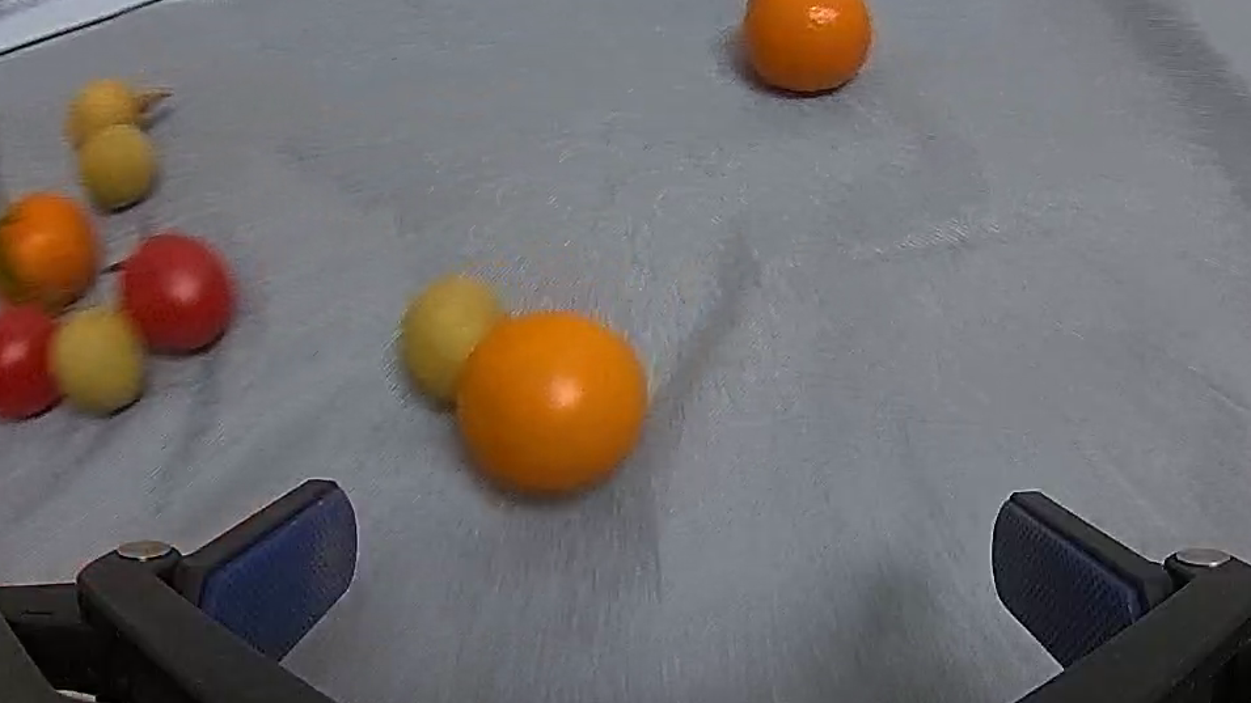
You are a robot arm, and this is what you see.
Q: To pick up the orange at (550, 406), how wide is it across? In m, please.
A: 0.039 m
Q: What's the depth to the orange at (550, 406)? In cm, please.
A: 19.1 cm
